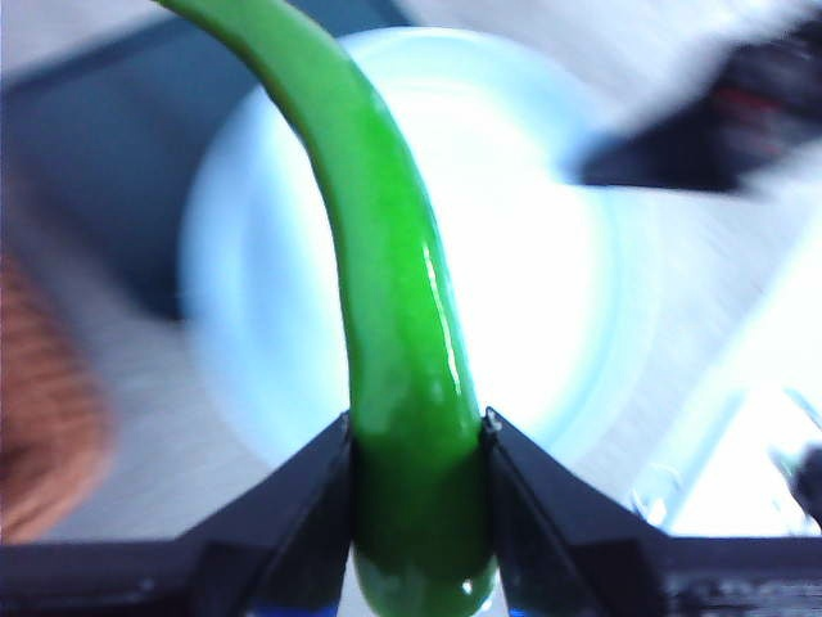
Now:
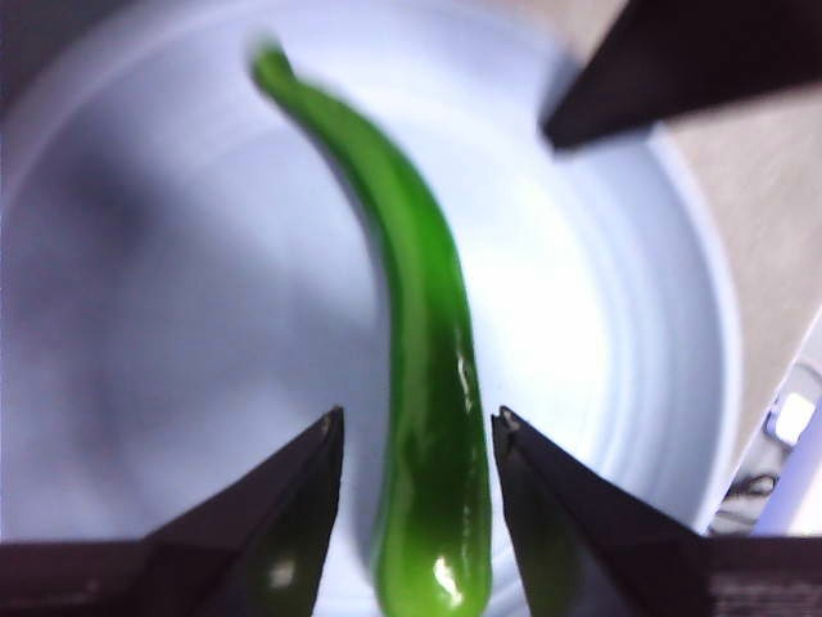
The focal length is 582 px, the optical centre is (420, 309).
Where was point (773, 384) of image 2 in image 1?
[664, 444]
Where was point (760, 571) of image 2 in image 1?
on the gripper
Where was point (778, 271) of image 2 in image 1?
[674, 366]
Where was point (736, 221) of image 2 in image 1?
[650, 326]
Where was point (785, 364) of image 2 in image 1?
[672, 431]
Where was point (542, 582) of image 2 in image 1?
on the gripper
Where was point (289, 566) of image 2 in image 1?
on the gripper
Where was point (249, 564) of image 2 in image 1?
on the gripper
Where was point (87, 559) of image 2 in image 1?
on the gripper
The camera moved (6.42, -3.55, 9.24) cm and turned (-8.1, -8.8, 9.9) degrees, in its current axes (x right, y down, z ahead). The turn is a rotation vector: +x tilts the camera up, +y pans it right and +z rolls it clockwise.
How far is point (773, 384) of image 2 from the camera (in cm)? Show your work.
In image 1: (664, 444)
Lens distortion: small
With the camera's turn undone = (664, 444) rotated by (8.1, 8.8, -9.9) degrees = (786, 313)
Disparity in y = 313 - 384 = -71 px
Pixels from centre = 313 - 309 = 4 px
Depth = (focal length * move down - pixels from centre * move ahead) / disparity = (582 * (-3.55) - 4 * 9.24) / (-71) = (-2066.1 - 36.96) / (-71) = -2103.06 / (-71) = 29.6 cm
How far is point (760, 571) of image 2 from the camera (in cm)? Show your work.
In image 1: it moves with the camera, so can't triangulate
Estimated depth ~ 5.3 cm
